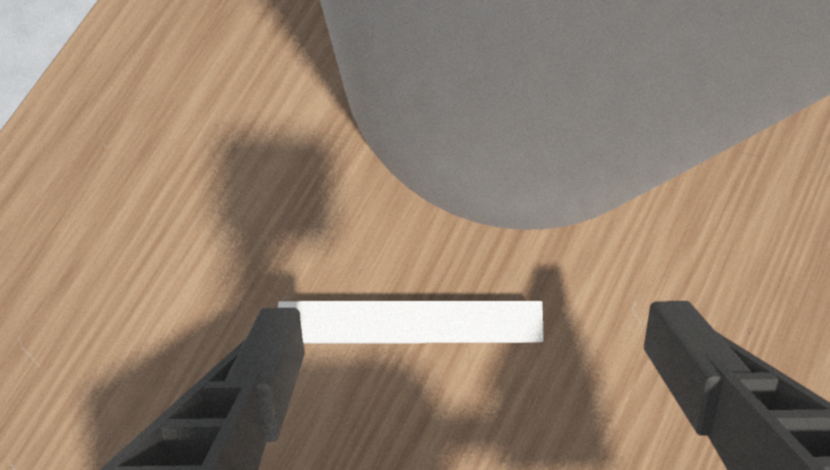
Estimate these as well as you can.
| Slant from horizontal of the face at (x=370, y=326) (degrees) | 0° |
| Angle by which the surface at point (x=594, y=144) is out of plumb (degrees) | 2° |
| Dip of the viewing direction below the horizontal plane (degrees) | 78° |
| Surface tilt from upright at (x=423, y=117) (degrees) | 2° |
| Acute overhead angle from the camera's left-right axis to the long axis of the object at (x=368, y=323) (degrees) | 0° |
